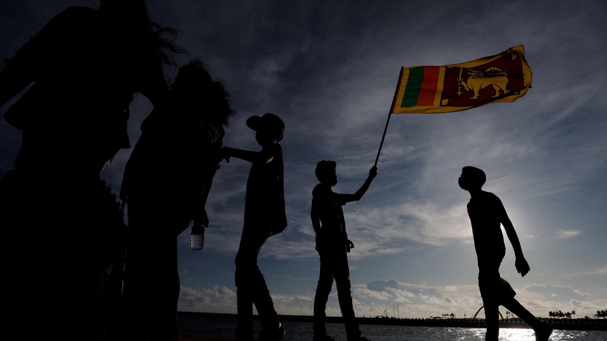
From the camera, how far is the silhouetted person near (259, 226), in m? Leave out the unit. 2.470
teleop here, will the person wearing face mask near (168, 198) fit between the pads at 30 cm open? No.
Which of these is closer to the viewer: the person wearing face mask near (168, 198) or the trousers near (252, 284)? person wearing face mask
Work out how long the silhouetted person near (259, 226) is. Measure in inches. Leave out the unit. 63.9
